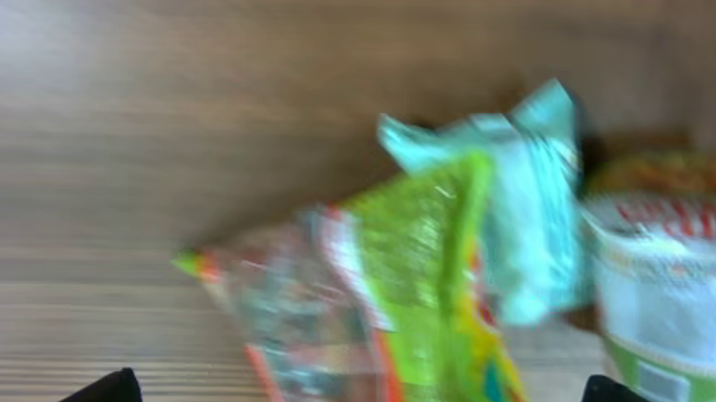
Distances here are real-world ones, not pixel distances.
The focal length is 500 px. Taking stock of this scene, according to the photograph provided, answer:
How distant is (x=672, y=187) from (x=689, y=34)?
0.08 metres

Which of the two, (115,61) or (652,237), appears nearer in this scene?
(652,237)

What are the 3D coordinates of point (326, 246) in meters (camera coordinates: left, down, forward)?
(0.013, 0.019, 0.203)

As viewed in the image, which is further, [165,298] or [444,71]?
[165,298]

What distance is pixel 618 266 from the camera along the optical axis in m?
0.20

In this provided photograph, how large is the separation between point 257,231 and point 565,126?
151mm

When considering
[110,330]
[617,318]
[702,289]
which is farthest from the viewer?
[110,330]

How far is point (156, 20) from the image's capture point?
22.2cm

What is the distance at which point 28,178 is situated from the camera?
9.44 inches

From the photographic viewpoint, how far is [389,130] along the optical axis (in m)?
0.22

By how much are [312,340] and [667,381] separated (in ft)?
0.50

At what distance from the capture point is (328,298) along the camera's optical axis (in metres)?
0.21

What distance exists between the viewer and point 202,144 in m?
0.24

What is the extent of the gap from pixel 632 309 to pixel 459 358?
0.252 ft

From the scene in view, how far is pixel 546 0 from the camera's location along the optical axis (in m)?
0.22

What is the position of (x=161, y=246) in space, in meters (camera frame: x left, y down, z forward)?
(0.100, 0.023, 0.252)

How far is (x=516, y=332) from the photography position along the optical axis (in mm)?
270

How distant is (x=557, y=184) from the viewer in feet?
0.66

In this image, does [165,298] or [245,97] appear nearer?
[245,97]

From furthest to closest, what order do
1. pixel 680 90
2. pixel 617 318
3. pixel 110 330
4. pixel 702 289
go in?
1. pixel 110 330
2. pixel 680 90
3. pixel 617 318
4. pixel 702 289

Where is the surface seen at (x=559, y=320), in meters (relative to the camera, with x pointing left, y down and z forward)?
(-0.110, 0.065, 0.269)

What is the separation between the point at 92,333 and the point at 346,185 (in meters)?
0.16

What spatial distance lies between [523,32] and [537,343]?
164 millimetres
